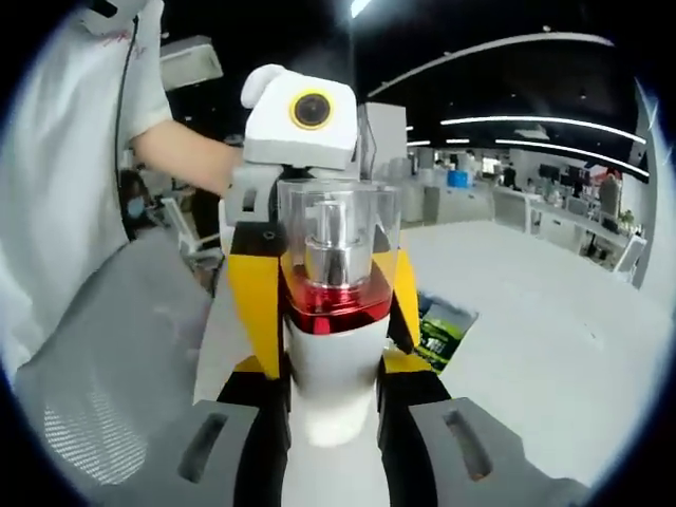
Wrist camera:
What's the camera depth reading for the dark green packet at (443, 330)? In feet, please.
-> 1 ft.
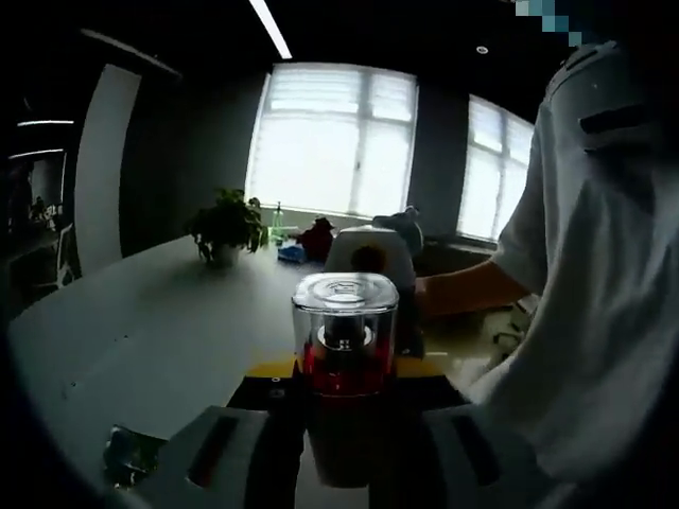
What's the camera depth reading for the potted plant at (223, 228)? In feet, please.
-> 3 ft.
